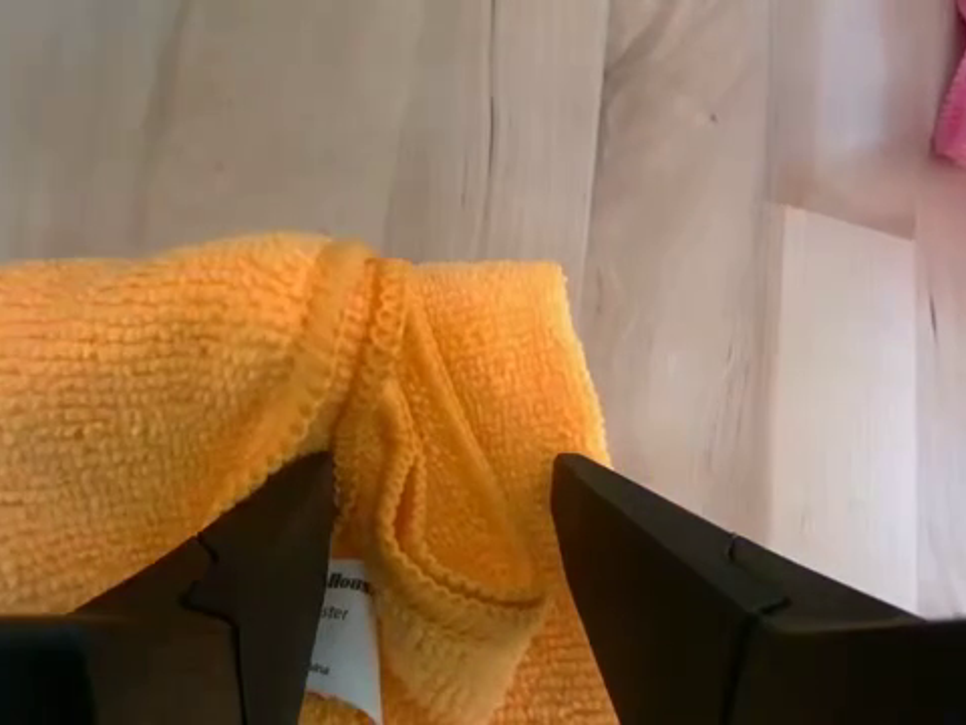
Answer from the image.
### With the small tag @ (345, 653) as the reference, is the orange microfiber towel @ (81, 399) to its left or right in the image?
left

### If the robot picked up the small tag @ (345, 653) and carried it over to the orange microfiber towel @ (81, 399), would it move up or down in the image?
up

